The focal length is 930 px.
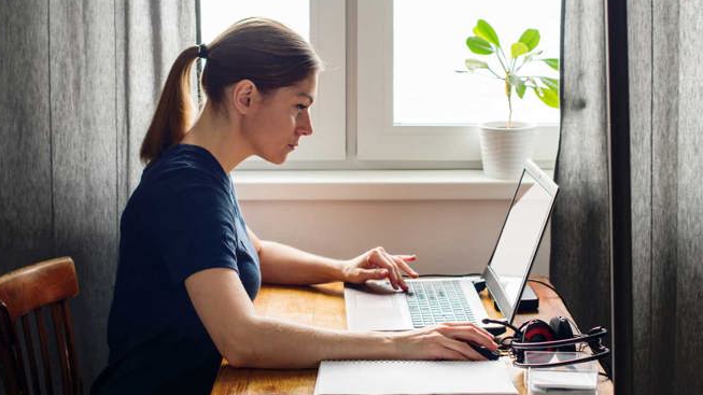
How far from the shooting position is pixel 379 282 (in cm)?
196

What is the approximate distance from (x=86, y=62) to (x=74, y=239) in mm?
351

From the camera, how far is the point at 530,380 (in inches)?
52.4

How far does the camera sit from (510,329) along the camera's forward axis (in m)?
1.67

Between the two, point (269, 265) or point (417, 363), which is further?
point (269, 265)

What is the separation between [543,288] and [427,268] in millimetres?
388

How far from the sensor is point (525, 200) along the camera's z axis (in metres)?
1.86

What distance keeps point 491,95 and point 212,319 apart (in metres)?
1.27

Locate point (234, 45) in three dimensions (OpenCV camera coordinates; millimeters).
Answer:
(-207, -267, 1640)

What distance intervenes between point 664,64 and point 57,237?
1.17 metres

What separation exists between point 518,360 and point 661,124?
498 millimetres

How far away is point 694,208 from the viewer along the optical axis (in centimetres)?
99

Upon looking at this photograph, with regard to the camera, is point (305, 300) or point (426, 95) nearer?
point (305, 300)

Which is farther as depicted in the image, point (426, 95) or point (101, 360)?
point (426, 95)

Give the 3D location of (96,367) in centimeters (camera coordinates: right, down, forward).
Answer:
(-55, 37, 199)

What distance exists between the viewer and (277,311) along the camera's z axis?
1.77 metres

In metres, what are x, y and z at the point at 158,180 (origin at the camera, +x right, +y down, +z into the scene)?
(-0.32, -0.03, 1.54)

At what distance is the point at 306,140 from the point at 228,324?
3.54 ft

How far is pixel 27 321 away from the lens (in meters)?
1.51

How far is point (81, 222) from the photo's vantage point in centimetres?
186

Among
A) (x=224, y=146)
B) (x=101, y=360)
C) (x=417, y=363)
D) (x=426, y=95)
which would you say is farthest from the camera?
(x=426, y=95)

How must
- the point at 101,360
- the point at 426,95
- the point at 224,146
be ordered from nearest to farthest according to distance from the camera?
the point at 224,146, the point at 101,360, the point at 426,95

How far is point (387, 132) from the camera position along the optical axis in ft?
7.93
